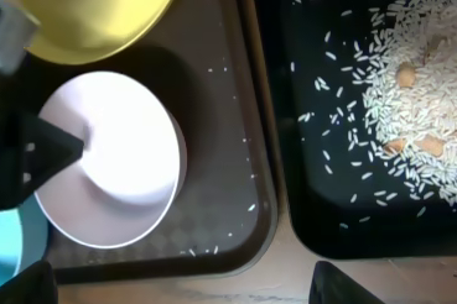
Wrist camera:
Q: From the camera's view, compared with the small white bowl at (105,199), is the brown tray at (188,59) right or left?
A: Right.
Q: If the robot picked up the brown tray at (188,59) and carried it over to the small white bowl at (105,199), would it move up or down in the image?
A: Down.
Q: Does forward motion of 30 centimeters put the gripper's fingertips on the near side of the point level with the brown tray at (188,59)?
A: No.
